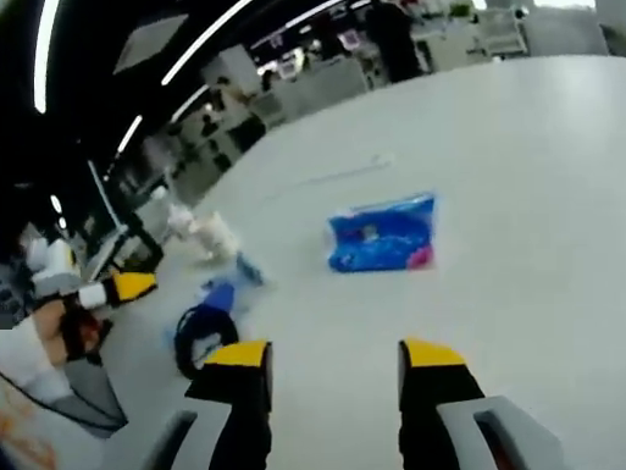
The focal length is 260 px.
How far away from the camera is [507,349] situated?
0.142 meters

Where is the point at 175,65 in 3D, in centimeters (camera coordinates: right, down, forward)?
(-227.4, -268.7, 307.7)

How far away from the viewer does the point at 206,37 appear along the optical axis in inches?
112.25

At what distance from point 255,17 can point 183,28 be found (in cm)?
108.4

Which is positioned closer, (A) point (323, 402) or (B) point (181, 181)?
(A) point (323, 402)

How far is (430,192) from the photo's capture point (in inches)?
12.36

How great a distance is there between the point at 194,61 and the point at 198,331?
4.499 m

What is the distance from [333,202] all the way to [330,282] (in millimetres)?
164

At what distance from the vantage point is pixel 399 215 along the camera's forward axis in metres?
0.277

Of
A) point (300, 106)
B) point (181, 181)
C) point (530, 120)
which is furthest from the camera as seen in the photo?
point (181, 181)

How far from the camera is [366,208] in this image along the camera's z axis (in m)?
0.361

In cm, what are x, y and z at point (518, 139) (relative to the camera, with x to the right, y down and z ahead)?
(31.3, -14.5, 28.5)

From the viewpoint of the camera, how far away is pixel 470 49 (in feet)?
6.279

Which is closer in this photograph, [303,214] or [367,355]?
[367,355]

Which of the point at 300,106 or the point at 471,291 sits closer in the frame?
the point at 471,291

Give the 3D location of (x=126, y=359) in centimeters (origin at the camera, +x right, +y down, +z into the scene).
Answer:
(-41.0, 27.3, 40.7)

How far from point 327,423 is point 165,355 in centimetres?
31.6

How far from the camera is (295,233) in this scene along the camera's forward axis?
407 mm

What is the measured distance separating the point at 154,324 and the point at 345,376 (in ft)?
1.441

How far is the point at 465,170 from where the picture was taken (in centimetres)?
30.6

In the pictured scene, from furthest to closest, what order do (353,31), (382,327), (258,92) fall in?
(258,92) → (353,31) → (382,327)

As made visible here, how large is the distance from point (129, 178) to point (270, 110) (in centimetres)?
306.6

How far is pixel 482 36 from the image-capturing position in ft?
5.517
